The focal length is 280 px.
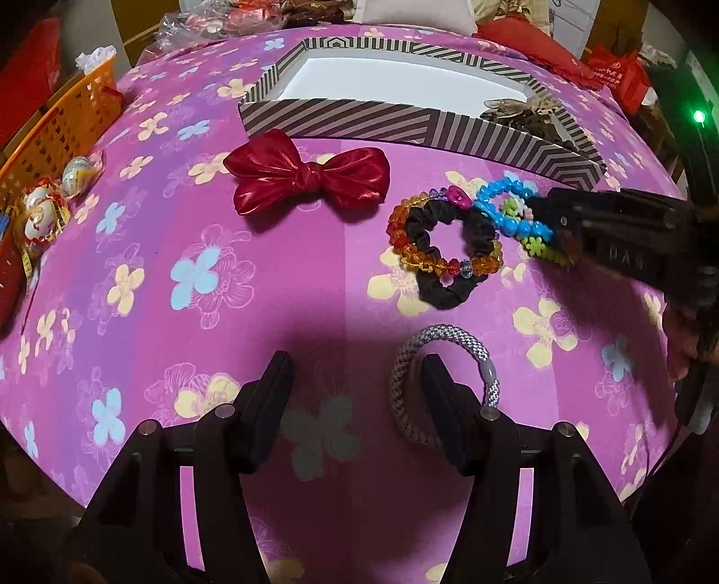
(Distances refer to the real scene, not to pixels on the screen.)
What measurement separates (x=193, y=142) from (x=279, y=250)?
0.173 meters

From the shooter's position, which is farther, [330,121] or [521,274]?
[330,121]

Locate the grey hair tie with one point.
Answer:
(449, 341)

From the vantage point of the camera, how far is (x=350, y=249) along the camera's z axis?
15.1 centimetres

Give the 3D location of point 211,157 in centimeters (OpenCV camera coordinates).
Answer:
(-12.1, -11.6, 19.0)

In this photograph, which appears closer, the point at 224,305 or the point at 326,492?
the point at 326,492

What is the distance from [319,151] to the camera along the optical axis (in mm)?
188

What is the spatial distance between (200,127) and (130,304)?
19.6 cm

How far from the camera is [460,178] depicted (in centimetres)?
17.9

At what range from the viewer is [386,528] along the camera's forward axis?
0.093m

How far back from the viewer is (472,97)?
0.242 m

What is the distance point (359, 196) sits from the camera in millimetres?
143

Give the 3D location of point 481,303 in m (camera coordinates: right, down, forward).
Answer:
(0.068, 0.005, 0.140)

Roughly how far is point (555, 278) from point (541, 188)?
0.294 feet

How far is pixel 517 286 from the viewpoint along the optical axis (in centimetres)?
14.4

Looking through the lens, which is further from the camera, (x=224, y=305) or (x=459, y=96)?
(x=459, y=96)

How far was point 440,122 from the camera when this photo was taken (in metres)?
0.166

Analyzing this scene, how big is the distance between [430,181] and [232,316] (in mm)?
153
